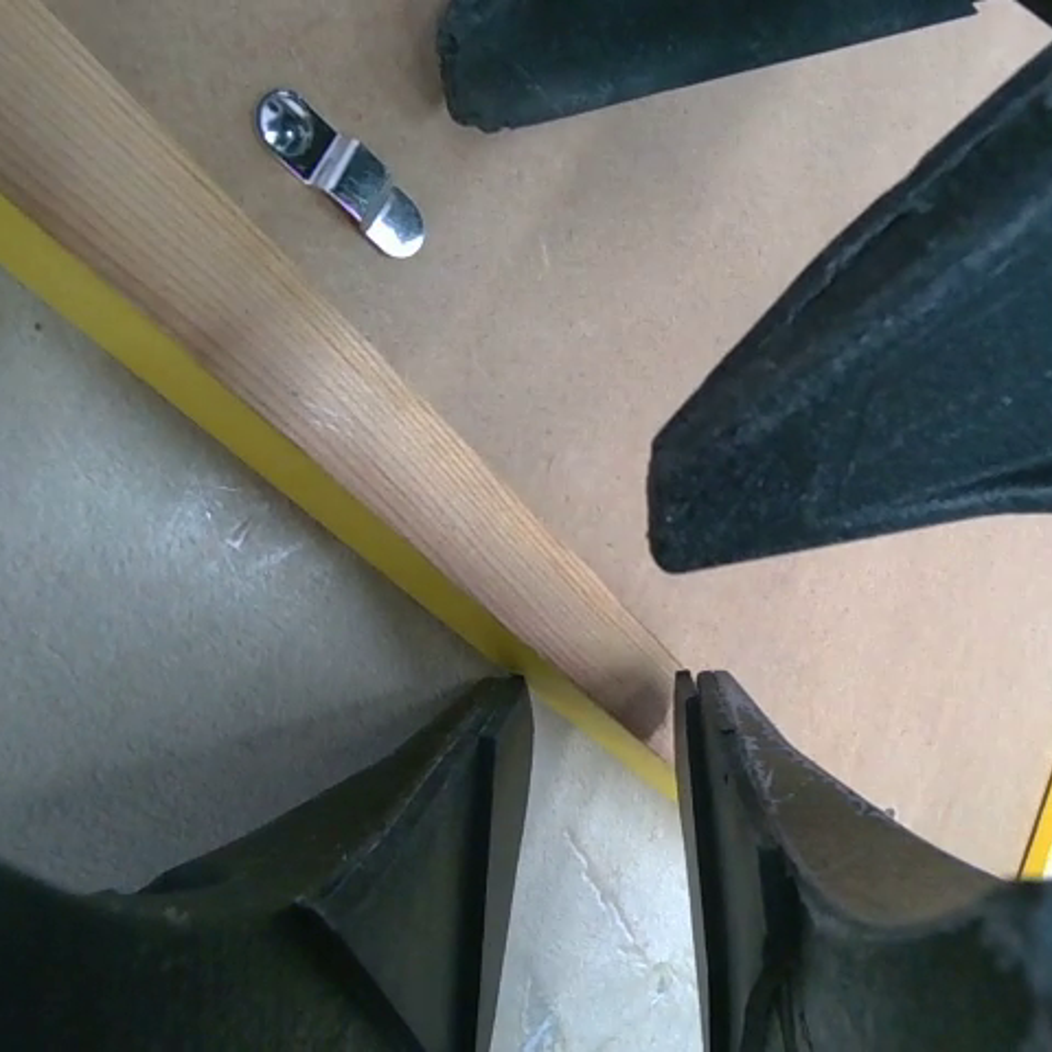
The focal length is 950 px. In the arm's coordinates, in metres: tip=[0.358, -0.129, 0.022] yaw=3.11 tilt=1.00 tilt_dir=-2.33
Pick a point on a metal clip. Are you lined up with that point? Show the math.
Metal clip: pixel (327, 158)
Spot straight below the gripper: (595, 691)
Offset right in the image ≈ -0.038 m
Offset up in the image ≈ 0.075 m
Image right, in the arm's axes = (cos(yaw), sin(yaw)) = (cos(3.11), sin(3.11)) = (-1.000, 0.032)
Image up, in the arm's axes = (-sin(yaw), cos(yaw)) = (-0.032, -1.000)
Move = offset right × image right + offset up × image up = -0.038 × (-1.000, 0.032) + 0.075 × (-0.032, -1.000) = (0.036, -0.076) m
Target = tip + move = (0.358, -0.129) + (0.036, -0.076) = (0.394, -0.205) m
Distance to move = √(0.036² + (-0.076)²) = 0.084 m
Lined up (within 0.02 m)? 0.084 ≥ 0.02, so no
